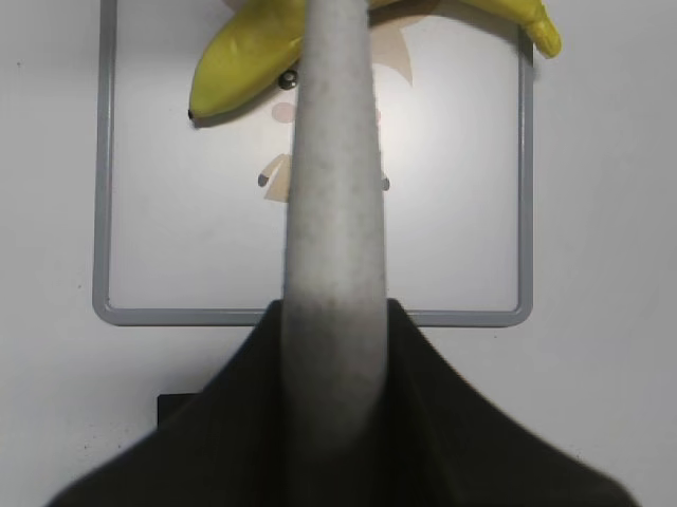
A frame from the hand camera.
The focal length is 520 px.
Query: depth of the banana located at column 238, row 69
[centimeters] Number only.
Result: 24.3
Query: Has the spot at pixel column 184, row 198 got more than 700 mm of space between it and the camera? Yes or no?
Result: No
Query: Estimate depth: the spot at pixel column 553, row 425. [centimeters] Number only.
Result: 27.7
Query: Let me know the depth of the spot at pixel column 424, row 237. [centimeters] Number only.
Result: 27.3
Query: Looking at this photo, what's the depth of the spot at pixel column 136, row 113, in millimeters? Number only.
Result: 268
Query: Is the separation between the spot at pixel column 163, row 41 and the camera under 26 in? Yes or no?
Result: Yes
